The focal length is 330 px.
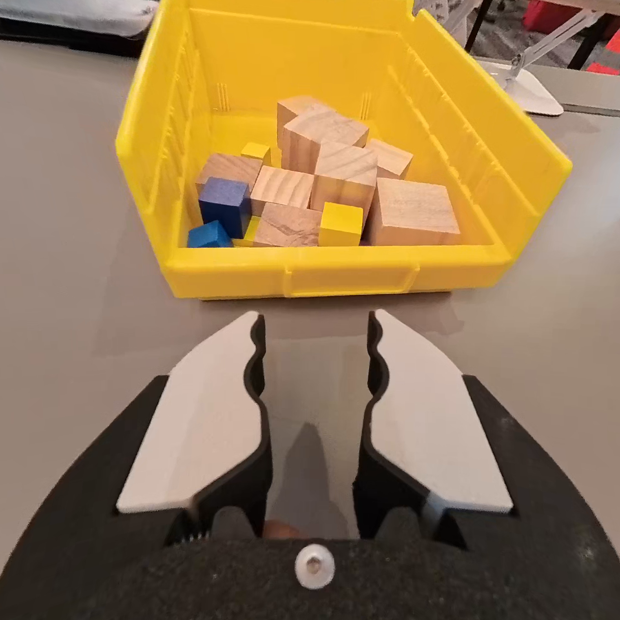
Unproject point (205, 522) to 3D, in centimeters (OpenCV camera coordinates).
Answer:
(-2.0, 4.2, 6.1)

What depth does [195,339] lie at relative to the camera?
204 mm

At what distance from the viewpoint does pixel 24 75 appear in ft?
1.241

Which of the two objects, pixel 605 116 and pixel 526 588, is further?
pixel 605 116

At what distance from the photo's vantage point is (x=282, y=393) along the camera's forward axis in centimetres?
18.7

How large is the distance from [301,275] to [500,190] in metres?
0.136

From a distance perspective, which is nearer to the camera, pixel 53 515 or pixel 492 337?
pixel 53 515

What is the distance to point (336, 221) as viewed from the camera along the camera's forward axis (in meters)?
0.205

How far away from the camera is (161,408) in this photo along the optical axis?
0.264 ft

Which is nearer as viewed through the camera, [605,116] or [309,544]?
[309,544]

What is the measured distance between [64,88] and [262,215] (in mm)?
319

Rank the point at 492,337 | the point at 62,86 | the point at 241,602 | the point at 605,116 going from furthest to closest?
the point at 605,116 → the point at 62,86 → the point at 492,337 → the point at 241,602

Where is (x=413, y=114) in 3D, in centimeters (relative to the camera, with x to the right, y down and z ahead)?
(9.3, -17.3, 30.9)

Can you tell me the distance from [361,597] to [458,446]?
0.038 metres

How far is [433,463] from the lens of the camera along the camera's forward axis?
0.213ft

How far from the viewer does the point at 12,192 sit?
0.877ft

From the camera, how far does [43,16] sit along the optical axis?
1.349ft

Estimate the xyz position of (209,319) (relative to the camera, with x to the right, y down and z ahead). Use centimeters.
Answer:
(-6.5, 0.7, 21.4)

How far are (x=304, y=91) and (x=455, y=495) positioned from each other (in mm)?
416

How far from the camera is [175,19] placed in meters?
0.262

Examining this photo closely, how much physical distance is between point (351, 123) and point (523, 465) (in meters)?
0.274

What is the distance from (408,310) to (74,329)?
0.214 meters

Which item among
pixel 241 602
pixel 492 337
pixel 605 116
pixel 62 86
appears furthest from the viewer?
pixel 605 116
